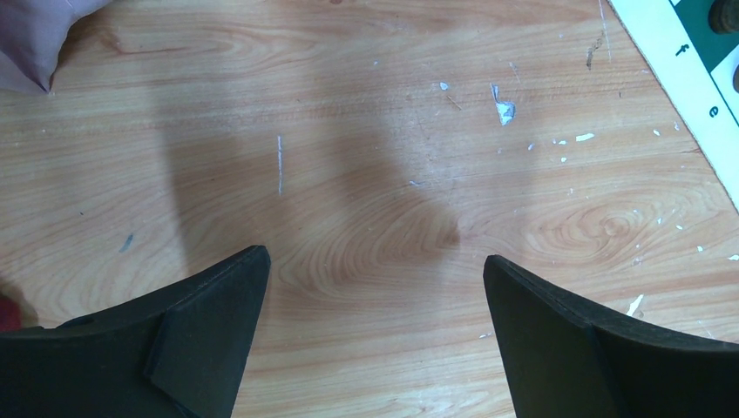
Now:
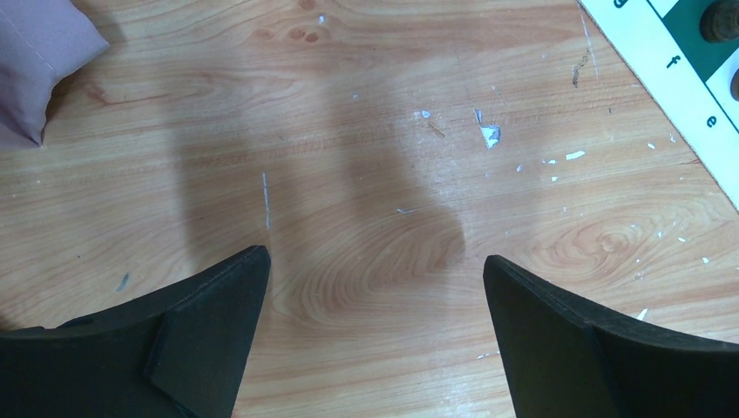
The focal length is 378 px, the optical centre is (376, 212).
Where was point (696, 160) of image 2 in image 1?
[697, 149]
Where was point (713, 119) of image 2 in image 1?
[715, 109]
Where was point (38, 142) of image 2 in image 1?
[46, 88]
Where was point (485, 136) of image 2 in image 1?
[500, 112]
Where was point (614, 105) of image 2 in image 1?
[624, 90]
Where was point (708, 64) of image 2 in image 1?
[714, 55]
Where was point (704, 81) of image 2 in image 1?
[709, 71]
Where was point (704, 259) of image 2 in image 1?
[699, 248]
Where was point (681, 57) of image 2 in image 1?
[689, 46]
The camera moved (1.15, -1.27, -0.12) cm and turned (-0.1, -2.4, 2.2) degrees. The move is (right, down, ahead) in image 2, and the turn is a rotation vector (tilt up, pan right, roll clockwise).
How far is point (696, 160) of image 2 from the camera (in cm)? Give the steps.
Match in image 1: (697, 149)
Lens distortion: small
Corrected for the turn = (697, 149) rotated by (0.1, 2.4, -2.2) degrees = (723, 133)
Disparity in x = 723 − 696 = 27 px
Pixels from centre = 723 − 376 = 347 px
Depth = (focal length × move right − pixels from centre × move ahead) ÷ disparity = (378 × 1.15 − 347 × (-0.12)) ÷ 27 = (434.7 − (-41.64)) ÷ 27 = 476.34 ÷ 27 = 17.6 cm
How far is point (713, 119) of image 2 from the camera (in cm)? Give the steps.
Match in image 1: (715, 109)
Lens distortion: small
Corrected for the turn = (715, 109) rotated by (0.1, 2.4, -2.2) degrees = (740, 90)
Disparity in y = 90 − 119 = -29 px
Pixels from centre = 90 − 212 = -122 px
Depth = (focal length × move down − pixels from centre × move ahead) ÷ disparity = (378 × (-1.27) − (-122) × (-0.12)) ÷ (-29) = (-480.06 − 14.64) ÷ (-29) = -494.7 ÷ (-29) = 17.1 cm
